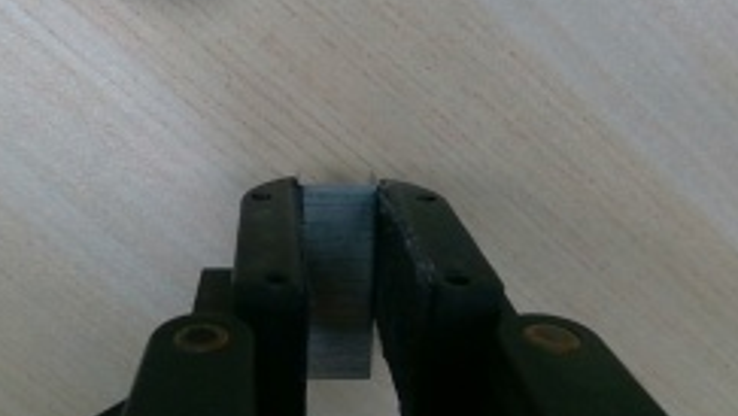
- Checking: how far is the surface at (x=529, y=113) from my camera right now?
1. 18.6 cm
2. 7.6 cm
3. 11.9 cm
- 3
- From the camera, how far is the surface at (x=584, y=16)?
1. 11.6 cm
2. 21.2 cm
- 1
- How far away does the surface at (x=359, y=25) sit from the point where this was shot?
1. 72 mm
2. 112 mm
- 2
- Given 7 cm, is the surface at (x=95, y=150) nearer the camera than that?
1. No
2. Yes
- 1
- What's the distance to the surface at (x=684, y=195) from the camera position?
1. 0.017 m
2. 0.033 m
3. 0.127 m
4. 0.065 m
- 3
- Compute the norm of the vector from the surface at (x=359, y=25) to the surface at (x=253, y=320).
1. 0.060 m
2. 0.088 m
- 1
